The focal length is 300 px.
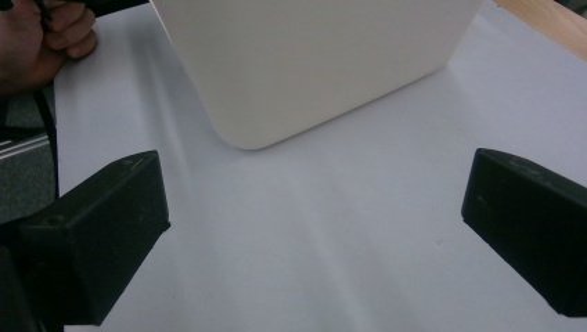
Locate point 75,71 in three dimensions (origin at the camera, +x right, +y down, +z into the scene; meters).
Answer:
(-0.236, -0.102, 0.324)

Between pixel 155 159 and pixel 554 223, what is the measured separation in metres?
0.098

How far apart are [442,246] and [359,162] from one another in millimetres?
87

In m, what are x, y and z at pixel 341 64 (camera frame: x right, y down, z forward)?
(0.034, -0.071, 0.209)

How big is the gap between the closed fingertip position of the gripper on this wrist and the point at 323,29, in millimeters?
106

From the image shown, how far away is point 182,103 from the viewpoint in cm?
29.3

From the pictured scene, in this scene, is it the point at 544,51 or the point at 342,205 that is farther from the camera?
the point at 544,51

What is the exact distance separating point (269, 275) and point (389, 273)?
0.267 feet

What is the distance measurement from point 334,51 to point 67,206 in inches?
6.85

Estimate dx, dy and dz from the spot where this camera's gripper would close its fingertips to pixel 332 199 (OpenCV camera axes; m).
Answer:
(0.022, 0.020, 0.120)

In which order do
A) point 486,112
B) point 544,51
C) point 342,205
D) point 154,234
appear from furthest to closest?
point 544,51 → point 486,112 → point 342,205 → point 154,234

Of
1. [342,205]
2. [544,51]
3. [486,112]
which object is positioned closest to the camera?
[342,205]

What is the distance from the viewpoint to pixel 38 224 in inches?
2.12

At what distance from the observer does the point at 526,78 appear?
0.293 m

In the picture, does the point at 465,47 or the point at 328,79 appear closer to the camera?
the point at 328,79

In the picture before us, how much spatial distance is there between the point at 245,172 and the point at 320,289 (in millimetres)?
108

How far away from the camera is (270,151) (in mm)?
258

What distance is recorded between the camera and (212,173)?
249 millimetres

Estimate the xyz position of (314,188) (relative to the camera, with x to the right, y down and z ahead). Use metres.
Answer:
(0.017, 0.018, 0.238)

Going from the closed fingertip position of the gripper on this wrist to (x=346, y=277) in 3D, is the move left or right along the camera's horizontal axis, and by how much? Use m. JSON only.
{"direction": "right", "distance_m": 0.027}

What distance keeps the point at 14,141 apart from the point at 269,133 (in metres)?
1.380

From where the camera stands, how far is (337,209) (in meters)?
0.228

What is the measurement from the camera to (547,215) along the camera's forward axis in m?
0.066

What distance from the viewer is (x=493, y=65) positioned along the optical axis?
0.304 metres

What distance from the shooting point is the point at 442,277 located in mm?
200

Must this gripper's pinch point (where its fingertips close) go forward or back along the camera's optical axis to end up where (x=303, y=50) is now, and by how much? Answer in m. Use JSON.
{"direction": "forward", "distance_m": 0.068}

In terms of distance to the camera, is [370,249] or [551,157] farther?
[551,157]
